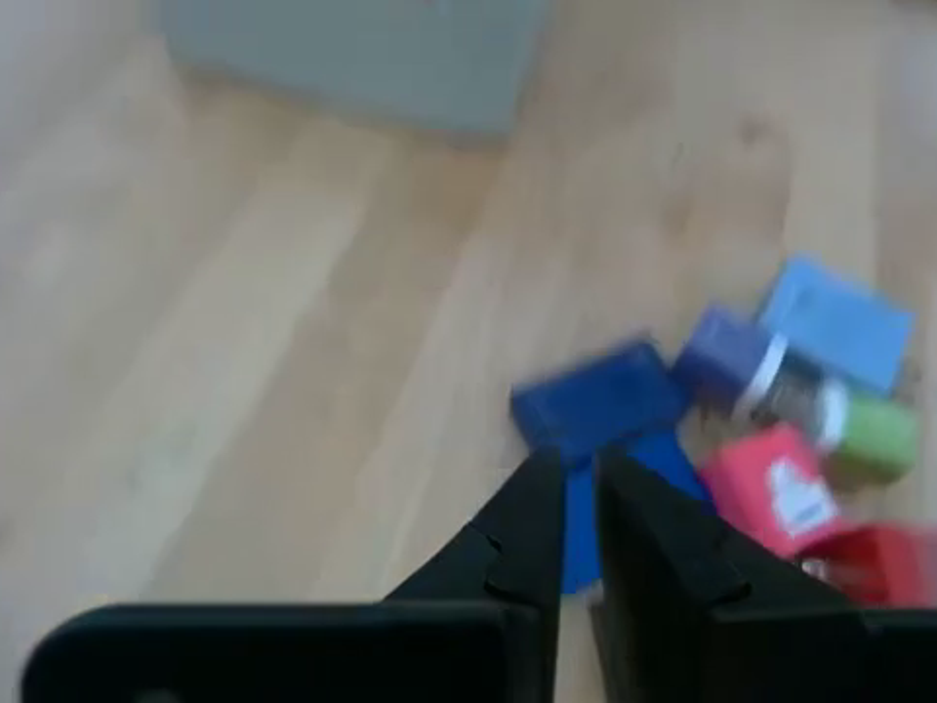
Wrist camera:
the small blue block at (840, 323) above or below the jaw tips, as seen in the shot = above
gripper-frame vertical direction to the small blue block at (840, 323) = down
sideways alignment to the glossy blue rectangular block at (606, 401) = 0.022 meters right
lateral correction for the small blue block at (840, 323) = right
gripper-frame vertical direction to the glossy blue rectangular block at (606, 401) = down
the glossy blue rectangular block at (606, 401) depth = 0.239 meters
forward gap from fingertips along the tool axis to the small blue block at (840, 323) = 0.152 meters
